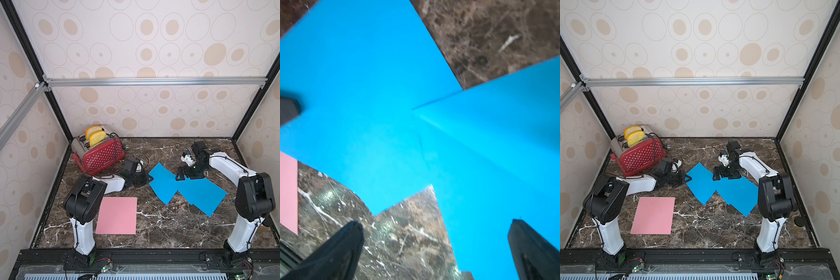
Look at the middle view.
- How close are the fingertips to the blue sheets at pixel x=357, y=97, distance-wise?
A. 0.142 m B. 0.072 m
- A
